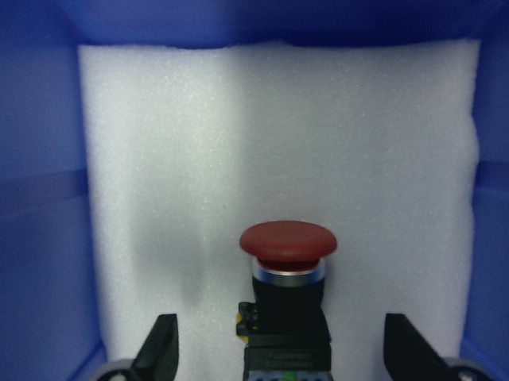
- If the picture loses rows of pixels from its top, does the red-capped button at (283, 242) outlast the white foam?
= yes
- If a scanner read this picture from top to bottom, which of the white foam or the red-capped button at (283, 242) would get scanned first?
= the white foam
